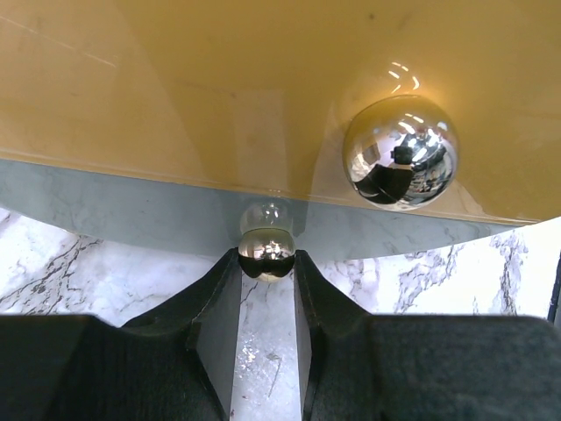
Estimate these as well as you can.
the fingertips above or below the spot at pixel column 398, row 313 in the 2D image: above
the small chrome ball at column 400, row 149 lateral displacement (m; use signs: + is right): +0.030
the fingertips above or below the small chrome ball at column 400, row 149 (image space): below
